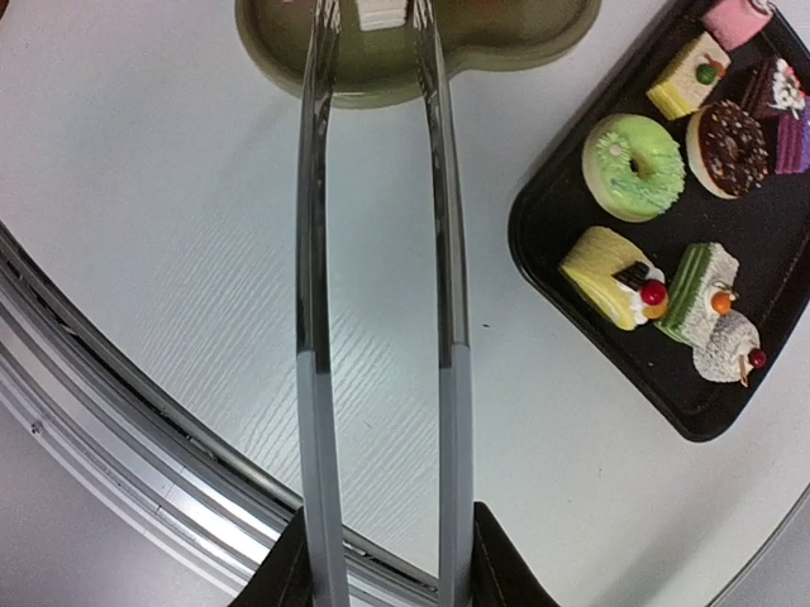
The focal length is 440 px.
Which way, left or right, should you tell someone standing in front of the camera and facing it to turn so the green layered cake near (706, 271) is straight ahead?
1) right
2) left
2
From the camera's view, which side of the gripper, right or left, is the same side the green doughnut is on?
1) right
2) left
1
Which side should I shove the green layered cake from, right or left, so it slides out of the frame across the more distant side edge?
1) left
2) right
2
